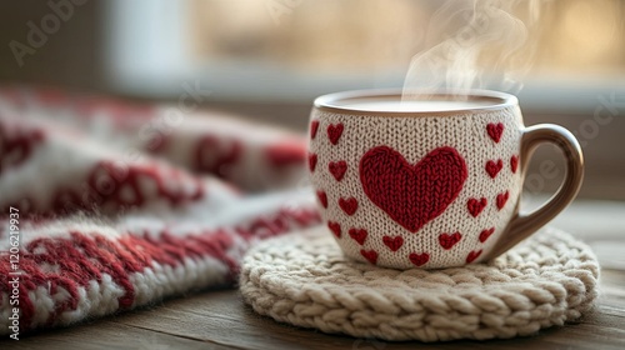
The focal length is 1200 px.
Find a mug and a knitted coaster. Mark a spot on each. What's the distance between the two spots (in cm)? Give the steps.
Mug: pixel (430, 175), depth ~ 51.6 cm
Knitted coaster: pixel (418, 293), depth ~ 50.0 cm
Difference across the image ~ 4.9 cm
Depth difference = 51.6 - 50.0 = 1.6 cm
Distance = sqrt(difference across the image**2 + depth difference**2) = sqrt(4.9**2 + 1.6**2) = 5.2 cm
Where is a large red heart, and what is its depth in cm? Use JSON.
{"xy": [413, 184], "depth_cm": 51.7}
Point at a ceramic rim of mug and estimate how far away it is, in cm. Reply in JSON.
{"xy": [396, 96], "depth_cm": 59.6}
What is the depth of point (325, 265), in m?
0.55
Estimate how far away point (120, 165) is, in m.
0.68
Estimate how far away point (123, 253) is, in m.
0.55
